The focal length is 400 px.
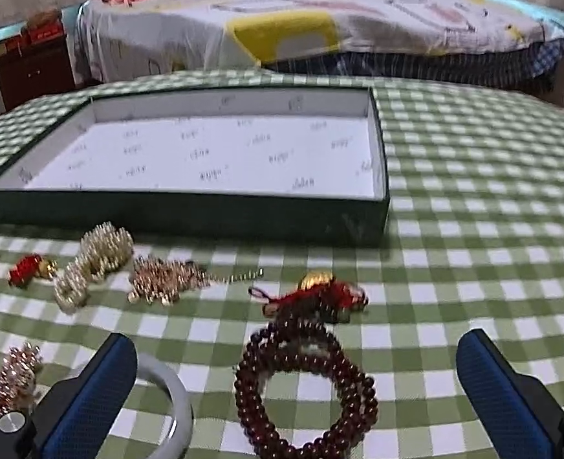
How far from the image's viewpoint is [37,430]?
0.216 feet

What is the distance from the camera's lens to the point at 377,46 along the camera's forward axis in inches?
29.52

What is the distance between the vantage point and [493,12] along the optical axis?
3.657 ft

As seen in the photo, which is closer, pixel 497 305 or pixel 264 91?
pixel 497 305

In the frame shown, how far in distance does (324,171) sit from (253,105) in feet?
0.468

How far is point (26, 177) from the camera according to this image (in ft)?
1.079

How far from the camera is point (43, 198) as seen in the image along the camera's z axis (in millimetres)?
248

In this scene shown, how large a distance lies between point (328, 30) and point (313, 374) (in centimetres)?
66.7

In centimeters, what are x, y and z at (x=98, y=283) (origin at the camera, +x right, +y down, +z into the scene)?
(-11.3, 3.3, 22.4)

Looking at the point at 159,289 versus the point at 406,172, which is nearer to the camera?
the point at 159,289

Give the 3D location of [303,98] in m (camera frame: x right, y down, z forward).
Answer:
(0.021, -0.135, 0.396)

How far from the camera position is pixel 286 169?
316 millimetres

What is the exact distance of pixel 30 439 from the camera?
0.205 ft

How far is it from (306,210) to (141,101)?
28.8 cm

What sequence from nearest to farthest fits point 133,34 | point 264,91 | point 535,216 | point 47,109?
point 535,216, point 264,91, point 47,109, point 133,34

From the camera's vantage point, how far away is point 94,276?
0.734 ft

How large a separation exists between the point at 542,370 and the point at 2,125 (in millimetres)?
714

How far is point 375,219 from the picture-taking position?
0.228m

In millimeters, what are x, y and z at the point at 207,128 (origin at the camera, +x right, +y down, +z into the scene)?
(-77, -103, 394)

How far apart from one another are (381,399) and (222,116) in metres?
0.341

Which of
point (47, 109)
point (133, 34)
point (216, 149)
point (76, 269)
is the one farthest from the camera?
point (133, 34)

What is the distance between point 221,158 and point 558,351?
0.293 meters

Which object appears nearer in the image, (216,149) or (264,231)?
(264,231)
